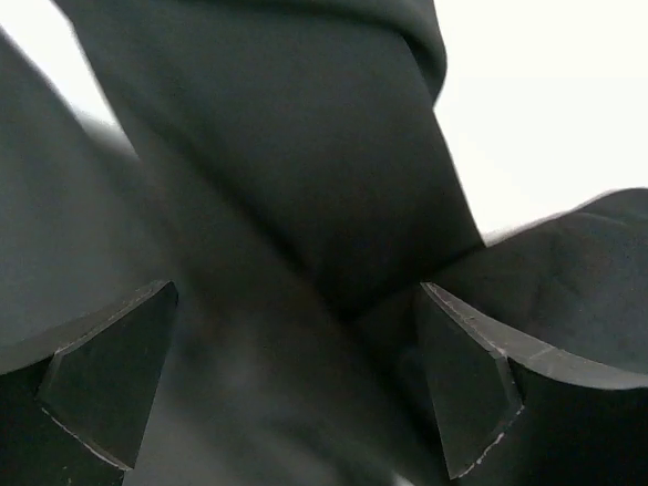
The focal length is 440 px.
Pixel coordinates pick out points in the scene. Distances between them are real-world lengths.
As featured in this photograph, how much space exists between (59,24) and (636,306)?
23.1 cm

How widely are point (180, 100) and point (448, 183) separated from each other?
10.2 cm

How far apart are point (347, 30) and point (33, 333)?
166 millimetres

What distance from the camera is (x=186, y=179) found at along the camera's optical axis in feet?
0.51

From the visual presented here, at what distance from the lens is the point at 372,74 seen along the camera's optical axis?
152 mm

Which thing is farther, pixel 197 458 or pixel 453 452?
pixel 197 458

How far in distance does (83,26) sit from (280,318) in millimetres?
124

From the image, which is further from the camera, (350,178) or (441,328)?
(350,178)

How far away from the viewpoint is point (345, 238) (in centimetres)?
16.2

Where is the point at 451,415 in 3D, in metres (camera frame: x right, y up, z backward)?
(0.033, -0.045, -0.114)

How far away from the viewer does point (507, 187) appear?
170 mm

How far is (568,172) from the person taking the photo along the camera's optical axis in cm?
16.9

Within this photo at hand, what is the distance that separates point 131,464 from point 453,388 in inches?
3.48

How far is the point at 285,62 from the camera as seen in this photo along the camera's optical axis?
149 millimetres

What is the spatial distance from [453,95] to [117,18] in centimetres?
12.0

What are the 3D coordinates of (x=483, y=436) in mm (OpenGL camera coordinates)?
(34, -41, -92)

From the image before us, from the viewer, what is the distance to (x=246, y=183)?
157 mm

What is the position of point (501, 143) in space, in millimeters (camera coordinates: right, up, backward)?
(66, 37, -165)

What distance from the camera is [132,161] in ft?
0.51

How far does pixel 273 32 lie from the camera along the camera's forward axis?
14.7 cm
